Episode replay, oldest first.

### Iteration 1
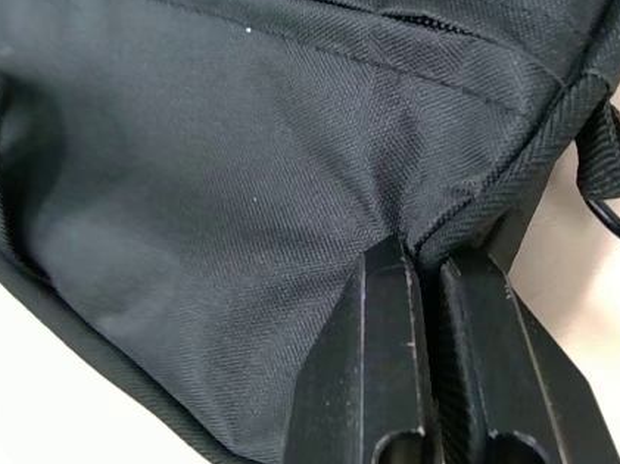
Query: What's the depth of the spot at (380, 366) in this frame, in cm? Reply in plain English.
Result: The camera depth at the spot at (380, 366) is 6.5 cm.

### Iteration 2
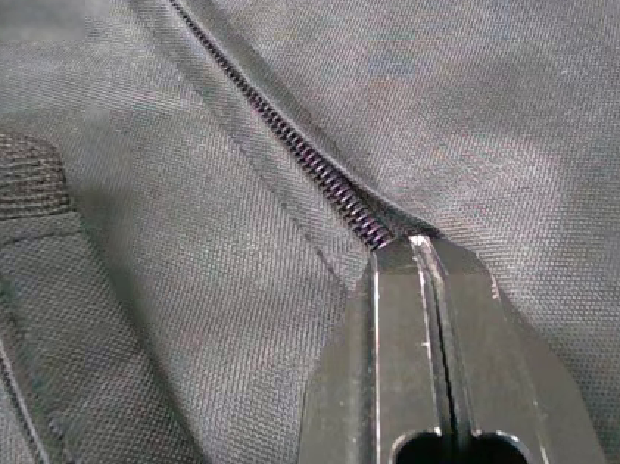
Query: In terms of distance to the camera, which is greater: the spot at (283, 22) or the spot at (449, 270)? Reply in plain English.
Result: Looking at the spot at (283, 22) and the spot at (449, 270), the one further back is the spot at (283, 22).
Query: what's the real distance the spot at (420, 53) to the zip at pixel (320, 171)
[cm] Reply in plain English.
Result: Going straight from the spot at (420, 53) to the zip at pixel (320, 171) covers 3.3 cm.
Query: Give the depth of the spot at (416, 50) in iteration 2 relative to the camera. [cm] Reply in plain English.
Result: The spot at (416, 50) in iteration 2 is at a depth of 11.8 cm.
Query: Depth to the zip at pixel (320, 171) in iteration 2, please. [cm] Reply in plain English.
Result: The zip at pixel (320, 171) in iteration 2 has a depth from the camera of 11.0 cm.
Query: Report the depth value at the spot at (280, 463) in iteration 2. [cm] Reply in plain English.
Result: The image puts the spot at (280, 463) in iteration 2 at a depth of 9.0 cm.
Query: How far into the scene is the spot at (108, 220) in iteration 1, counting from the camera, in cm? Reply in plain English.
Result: The distance between the lens and the spot at (108, 220) in iteration 1 is 14.7 cm.
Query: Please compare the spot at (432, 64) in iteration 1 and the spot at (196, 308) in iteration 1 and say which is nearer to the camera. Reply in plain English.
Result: From the camera's viewpoint, the closer of the spot at (432, 64) in iteration 1 and the spot at (196, 308) in iteration 1 is the spot at (432, 64) in iteration 1.
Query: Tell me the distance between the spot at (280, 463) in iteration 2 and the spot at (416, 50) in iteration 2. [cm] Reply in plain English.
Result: Going straight from the spot at (280, 463) in iteration 2 to the spot at (416, 50) in iteration 2 covers 8.1 cm.
